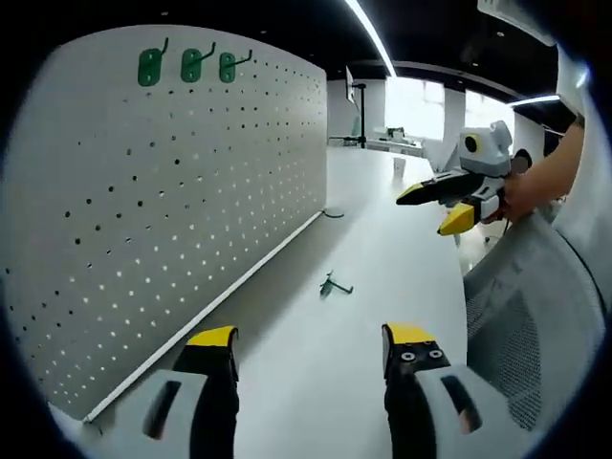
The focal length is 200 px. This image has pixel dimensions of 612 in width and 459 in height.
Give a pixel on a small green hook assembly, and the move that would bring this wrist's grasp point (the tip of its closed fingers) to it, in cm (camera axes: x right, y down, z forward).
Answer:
[330, 284], offset (3.5, 2.7, 17.9)

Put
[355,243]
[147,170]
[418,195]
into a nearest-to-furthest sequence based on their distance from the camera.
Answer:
[147,170]
[418,195]
[355,243]

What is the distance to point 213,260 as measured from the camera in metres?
0.248

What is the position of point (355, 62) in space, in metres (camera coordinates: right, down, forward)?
(1.141, -4.231, 3.562)

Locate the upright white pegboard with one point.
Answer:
[191, 191]

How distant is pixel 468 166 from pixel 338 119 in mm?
5576

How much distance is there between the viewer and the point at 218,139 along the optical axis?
0.205 m

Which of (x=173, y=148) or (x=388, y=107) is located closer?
(x=173, y=148)

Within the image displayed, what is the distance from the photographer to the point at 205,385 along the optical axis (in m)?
0.050

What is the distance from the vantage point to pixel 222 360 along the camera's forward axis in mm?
70

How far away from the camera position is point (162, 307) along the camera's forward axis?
0.181 meters

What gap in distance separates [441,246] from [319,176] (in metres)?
0.329

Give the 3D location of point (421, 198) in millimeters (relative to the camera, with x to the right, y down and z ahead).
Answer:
(159, -51, 253)

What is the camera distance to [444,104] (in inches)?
148.87

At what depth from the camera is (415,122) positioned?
4309 millimetres

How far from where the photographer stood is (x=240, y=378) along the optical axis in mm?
174

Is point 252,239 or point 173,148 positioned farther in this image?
point 252,239

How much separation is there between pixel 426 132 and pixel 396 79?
1.688 metres

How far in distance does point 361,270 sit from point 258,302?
0.177 meters
